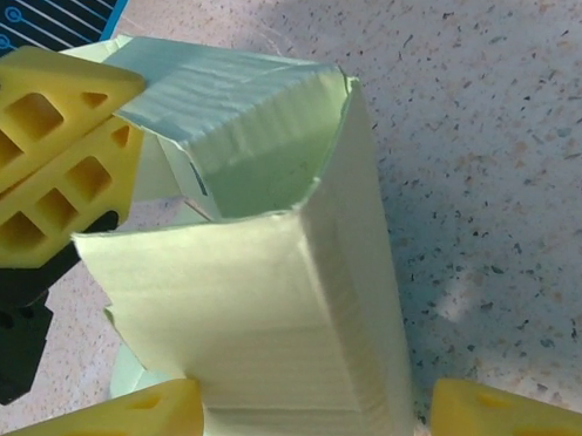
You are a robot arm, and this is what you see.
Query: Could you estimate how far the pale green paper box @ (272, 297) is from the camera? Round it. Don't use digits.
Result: three inches
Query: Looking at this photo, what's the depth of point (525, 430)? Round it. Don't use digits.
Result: three inches
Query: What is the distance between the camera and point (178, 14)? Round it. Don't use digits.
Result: seventeen inches
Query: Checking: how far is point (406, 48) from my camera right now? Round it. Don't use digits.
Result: eight inches
